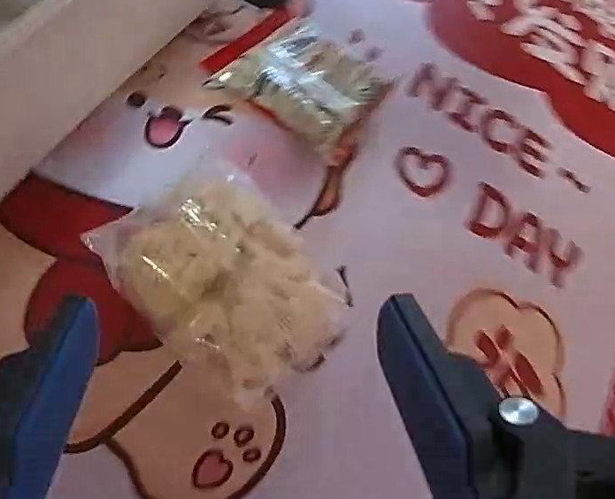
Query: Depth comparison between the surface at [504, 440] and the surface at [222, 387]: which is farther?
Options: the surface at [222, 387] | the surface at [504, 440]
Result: the surface at [222, 387]
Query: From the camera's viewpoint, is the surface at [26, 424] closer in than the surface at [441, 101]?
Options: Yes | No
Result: Yes
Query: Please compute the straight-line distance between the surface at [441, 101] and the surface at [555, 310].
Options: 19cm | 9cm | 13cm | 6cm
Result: 13cm
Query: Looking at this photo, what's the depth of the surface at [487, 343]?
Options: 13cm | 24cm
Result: 24cm
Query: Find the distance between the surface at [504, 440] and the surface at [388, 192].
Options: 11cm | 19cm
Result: 19cm
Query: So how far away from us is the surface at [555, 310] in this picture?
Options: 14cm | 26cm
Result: 26cm
